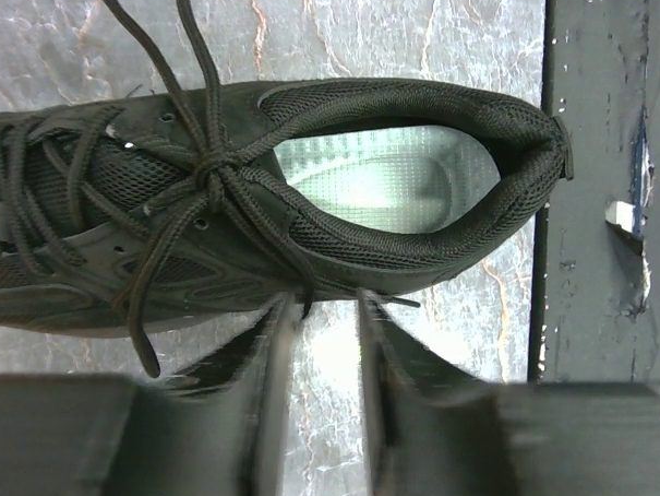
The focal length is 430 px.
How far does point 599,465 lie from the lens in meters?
0.030

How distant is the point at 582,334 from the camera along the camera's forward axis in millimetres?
257

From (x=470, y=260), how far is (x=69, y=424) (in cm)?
13.4

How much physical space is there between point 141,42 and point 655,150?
0.303 meters

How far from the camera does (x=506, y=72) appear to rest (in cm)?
24.9

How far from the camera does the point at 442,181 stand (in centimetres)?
18.5

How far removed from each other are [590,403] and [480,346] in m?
0.231

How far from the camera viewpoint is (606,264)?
258 millimetres

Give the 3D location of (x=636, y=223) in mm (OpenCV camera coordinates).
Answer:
(188, -15, 260)

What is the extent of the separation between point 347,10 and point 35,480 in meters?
0.253

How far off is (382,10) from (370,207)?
12.6 centimetres

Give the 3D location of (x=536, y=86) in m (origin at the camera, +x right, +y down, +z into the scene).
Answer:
(0.122, -0.096, 0.252)

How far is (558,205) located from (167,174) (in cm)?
22.6

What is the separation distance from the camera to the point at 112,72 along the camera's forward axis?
8.47 inches

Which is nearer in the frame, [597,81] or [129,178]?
[129,178]

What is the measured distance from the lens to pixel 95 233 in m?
0.131

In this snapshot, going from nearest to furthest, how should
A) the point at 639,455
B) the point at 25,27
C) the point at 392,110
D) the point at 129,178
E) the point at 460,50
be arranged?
the point at 639,455
the point at 129,178
the point at 392,110
the point at 25,27
the point at 460,50

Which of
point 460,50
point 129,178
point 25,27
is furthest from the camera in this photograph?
point 460,50

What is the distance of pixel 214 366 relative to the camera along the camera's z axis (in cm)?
8.4

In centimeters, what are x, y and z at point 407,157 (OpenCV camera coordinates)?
(3.4, -3.9, 18.6)

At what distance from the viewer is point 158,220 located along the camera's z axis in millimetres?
126

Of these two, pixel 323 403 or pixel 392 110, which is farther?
pixel 323 403

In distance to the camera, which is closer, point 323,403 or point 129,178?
point 129,178
